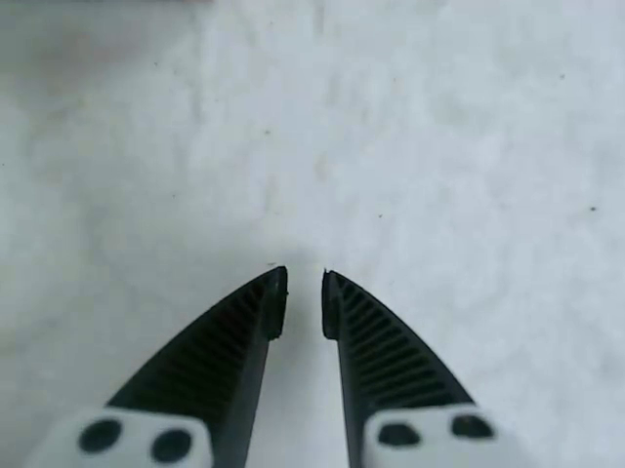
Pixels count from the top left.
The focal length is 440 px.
farther one between pixel column 187, row 380 and pixel column 565, row 377 = pixel column 565, row 377
depth reading for pixel column 568, row 89 (centimeters) = 17.0
camera-to-pixel column 513, row 261 distance (centimeters) = 16.2
farther from viewpoint pixel column 497, row 147 vs pixel column 194, row 351 = pixel column 497, row 147
pixel column 273, row 112 camera range (centimeters) = 16.3
